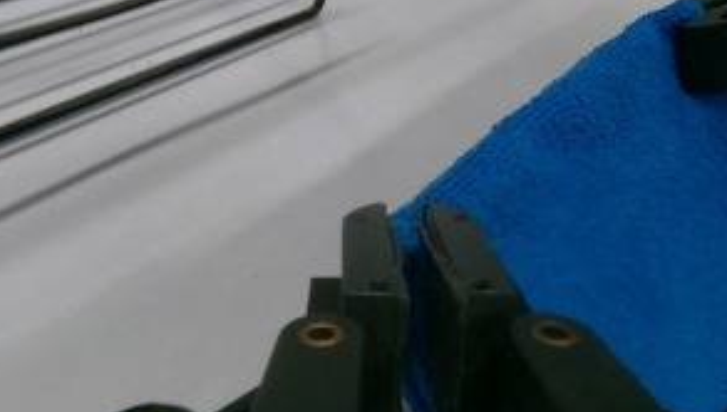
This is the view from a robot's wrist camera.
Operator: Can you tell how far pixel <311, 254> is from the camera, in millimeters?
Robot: 164 mm.
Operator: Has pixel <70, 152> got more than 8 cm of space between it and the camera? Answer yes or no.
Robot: Yes.
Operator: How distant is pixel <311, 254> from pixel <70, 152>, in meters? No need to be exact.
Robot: 0.08 m.
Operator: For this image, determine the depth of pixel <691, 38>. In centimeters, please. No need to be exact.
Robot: 16 cm.
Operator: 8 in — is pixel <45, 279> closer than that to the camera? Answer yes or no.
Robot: Yes.
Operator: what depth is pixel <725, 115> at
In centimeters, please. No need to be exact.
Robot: 17 cm.
